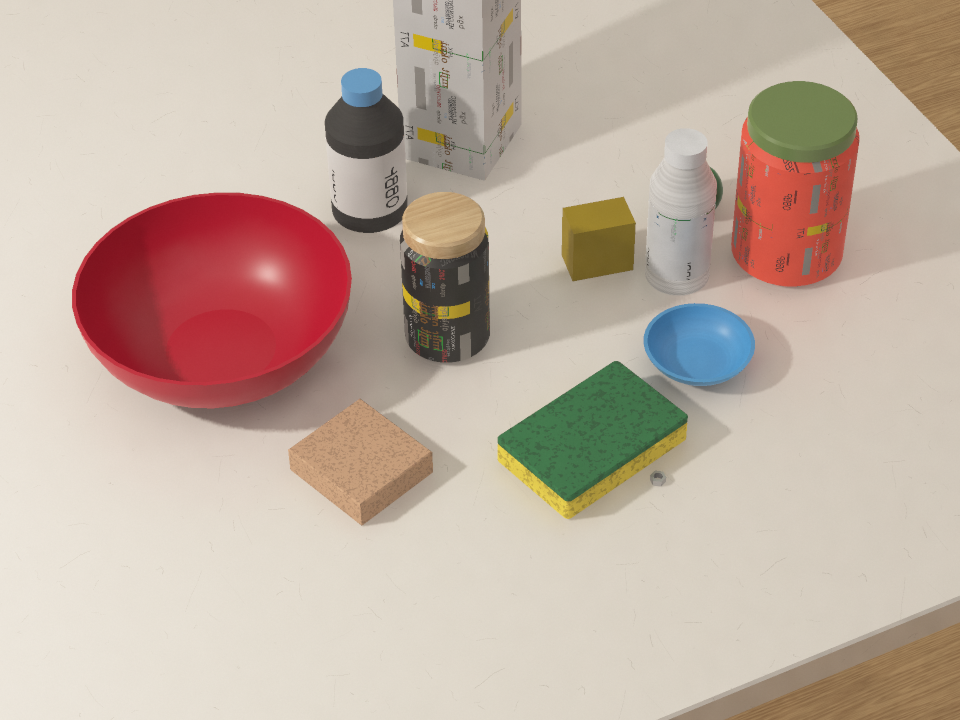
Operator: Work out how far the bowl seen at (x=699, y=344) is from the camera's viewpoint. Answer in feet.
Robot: Looks like 5.1 feet.
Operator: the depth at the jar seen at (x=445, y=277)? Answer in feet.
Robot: Looks like 4.9 feet.
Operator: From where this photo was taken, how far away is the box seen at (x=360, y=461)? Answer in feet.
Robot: About 4.8 feet.
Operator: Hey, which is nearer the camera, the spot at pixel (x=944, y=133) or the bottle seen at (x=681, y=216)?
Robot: Closer: the bottle seen at (x=681, y=216)
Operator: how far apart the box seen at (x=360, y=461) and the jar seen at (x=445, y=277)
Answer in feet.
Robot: It's about 0.5 feet.
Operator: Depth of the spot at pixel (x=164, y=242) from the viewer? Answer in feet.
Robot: 5.2 feet from the camera.
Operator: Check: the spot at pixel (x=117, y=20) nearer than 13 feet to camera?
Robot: Yep.
